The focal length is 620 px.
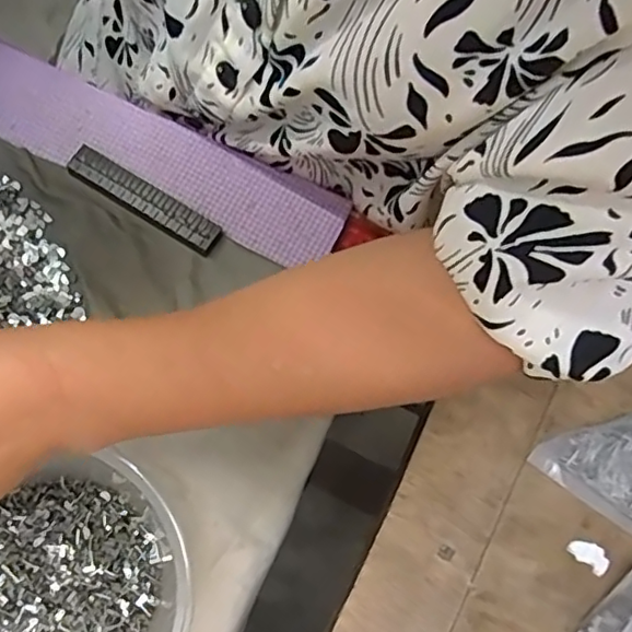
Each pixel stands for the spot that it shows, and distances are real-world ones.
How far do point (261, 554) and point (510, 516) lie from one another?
13.2cm

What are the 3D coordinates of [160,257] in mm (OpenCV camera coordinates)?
(-93, -34, 361)

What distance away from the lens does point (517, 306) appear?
23.4 centimetres

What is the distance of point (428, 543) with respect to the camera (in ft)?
1.031

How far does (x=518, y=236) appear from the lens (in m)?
0.224

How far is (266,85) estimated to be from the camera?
0.964ft

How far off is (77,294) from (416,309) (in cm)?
20.3

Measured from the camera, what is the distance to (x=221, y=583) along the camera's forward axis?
31.7cm

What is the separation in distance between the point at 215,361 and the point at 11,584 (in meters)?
0.170

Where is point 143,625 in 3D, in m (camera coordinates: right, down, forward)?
(-0.086, 0.156, 0.285)

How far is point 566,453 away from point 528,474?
21 mm

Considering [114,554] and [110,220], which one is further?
[110,220]

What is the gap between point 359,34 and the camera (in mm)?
235

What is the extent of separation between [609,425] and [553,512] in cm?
5.2

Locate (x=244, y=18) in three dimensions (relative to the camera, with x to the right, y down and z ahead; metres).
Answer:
(-0.032, -0.123, 0.273)

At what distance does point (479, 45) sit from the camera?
0.707 ft

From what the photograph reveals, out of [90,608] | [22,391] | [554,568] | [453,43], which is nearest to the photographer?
[22,391]

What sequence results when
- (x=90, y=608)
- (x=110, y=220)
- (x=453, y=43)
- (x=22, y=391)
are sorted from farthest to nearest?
(x=110, y=220) > (x=90, y=608) > (x=453, y=43) > (x=22, y=391)

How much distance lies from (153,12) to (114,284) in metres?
0.150

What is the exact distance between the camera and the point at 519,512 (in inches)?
12.86

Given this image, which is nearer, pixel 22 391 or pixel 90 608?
pixel 22 391

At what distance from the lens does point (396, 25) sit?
0.224 metres

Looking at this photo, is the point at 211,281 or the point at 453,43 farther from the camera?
the point at 211,281
